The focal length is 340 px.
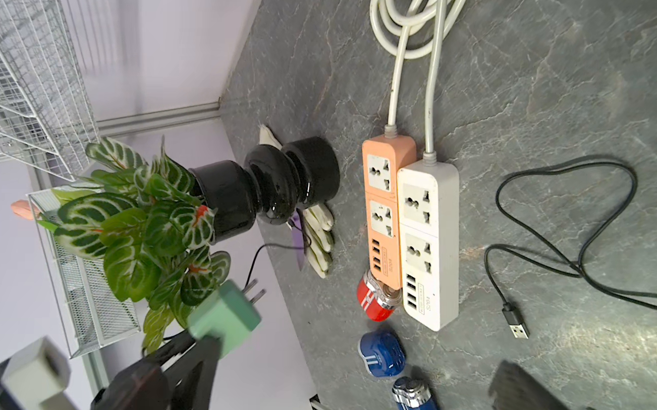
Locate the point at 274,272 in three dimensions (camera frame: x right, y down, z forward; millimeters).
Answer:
(-126, 146, 801)

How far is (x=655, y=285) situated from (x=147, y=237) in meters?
0.370

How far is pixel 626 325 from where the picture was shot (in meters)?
0.236

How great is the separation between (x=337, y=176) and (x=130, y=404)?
1.304 feet

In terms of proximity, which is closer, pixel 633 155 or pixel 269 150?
pixel 633 155

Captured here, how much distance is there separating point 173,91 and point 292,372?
26.47 inches

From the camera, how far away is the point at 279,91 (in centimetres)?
54.2

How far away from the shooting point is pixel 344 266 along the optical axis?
0.527m

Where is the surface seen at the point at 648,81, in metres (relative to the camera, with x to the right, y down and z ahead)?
(0.181, -0.065, 0.190)

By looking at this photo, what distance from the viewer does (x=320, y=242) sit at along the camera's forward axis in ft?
1.780

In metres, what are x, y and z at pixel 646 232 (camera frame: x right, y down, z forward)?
(0.197, 0.016, 0.212)

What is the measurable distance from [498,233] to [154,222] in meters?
0.300

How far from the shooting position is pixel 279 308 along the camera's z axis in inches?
33.55

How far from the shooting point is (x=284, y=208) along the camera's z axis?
1.428 ft

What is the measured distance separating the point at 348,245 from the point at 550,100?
0.318 meters

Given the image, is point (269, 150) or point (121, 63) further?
point (121, 63)

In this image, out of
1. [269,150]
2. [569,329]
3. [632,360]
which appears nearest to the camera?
[632,360]

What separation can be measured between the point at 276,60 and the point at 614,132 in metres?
0.441

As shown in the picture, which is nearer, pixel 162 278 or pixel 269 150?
pixel 162 278

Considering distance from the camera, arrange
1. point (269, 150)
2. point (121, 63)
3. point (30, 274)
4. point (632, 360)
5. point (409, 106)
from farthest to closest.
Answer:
point (30, 274) → point (121, 63) → point (269, 150) → point (409, 106) → point (632, 360)

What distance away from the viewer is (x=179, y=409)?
253mm

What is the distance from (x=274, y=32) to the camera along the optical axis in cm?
50.7

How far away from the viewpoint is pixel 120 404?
80 mm
